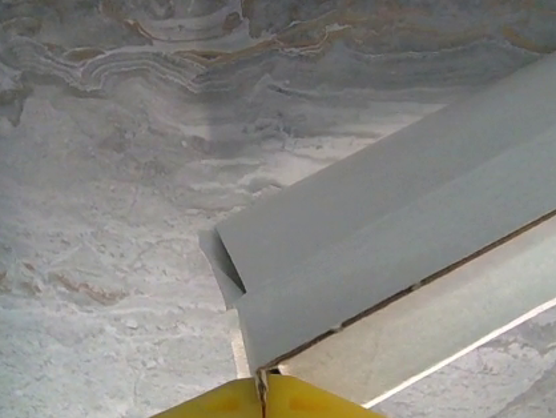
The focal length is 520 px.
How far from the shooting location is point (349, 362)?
10.2 centimetres

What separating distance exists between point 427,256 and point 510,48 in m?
0.175

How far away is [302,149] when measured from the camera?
0.238 m

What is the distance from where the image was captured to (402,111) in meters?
0.242

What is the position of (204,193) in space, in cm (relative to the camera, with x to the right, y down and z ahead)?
(-3.3, -0.7, 23.5)

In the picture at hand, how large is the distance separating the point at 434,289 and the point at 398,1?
170 mm

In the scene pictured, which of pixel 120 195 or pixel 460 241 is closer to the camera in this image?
pixel 460 241

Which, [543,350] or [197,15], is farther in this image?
[543,350]

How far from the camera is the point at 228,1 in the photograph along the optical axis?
226 millimetres

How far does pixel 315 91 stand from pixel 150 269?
11.0cm

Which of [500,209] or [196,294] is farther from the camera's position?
[196,294]

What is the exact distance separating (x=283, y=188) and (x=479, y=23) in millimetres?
117

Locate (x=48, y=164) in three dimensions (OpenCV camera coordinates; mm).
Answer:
(-101, -20, 224)

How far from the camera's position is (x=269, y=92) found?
9.19 inches

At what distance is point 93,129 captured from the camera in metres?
0.225

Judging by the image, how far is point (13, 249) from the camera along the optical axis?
226 mm

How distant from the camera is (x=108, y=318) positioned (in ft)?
0.772

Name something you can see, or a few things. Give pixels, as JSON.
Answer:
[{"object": "paper box", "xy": [446, 225]}]
